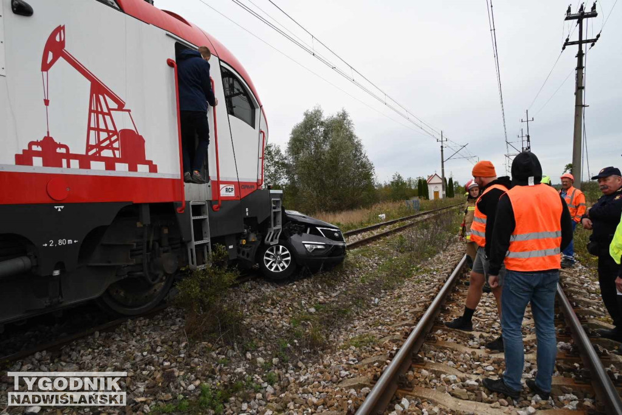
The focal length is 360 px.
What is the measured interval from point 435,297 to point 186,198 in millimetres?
4043

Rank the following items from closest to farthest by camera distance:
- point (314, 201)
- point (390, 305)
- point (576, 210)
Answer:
1. point (390, 305)
2. point (576, 210)
3. point (314, 201)

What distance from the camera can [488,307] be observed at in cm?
540

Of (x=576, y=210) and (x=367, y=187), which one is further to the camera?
(x=367, y=187)

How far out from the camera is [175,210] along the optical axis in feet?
14.3

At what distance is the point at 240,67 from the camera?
19.7 ft

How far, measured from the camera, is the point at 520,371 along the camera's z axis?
3123mm

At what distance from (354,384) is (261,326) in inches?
67.0

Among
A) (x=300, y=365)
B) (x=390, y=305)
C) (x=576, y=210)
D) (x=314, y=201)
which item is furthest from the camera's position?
(x=314, y=201)

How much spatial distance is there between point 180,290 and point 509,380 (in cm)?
350

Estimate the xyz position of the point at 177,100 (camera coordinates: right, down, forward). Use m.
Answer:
(-1.63, -1.31, 4.42)

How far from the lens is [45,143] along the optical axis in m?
3.02

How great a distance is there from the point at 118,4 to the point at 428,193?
51.7 metres

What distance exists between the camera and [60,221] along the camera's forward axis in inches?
124

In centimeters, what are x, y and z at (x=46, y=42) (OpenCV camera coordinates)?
(-223, -138, 304)

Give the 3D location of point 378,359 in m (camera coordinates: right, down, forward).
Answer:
(0.70, 1.57, 3.73)

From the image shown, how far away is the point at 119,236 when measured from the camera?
3.97 m

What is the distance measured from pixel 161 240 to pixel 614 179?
5.83 metres

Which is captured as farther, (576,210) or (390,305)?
(576,210)

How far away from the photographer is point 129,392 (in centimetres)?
328

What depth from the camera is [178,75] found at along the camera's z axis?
14.6ft

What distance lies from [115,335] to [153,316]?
0.65 meters

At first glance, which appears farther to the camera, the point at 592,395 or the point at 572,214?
the point at 572,214
